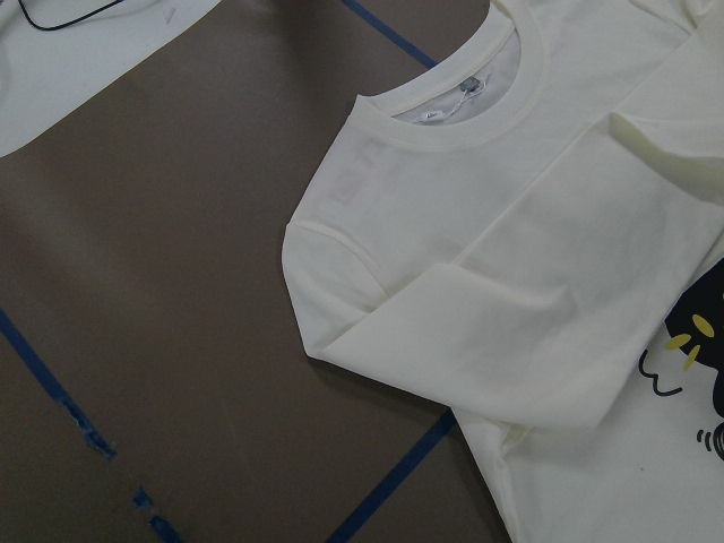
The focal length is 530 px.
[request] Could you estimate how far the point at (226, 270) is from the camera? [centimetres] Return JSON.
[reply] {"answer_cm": 40.0}
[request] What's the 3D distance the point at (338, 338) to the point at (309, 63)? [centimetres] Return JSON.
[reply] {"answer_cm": 25.3}
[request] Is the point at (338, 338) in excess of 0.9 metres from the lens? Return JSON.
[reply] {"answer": false}
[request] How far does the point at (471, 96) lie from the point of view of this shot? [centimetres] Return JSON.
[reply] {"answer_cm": 45.1}
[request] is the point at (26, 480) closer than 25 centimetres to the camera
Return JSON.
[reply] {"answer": false}
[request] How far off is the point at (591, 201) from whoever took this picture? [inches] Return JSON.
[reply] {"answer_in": 16.3}
